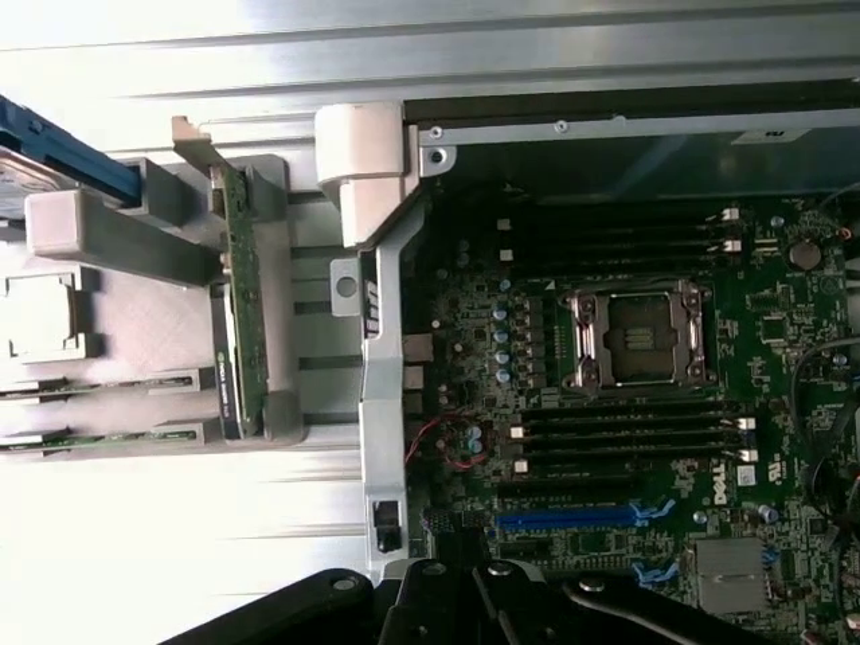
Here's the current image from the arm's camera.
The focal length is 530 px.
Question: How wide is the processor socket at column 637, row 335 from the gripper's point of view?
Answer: ~0.085 m

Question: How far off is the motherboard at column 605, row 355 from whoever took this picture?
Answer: ~0.347 m

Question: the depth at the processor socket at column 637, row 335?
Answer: ~0.353 m

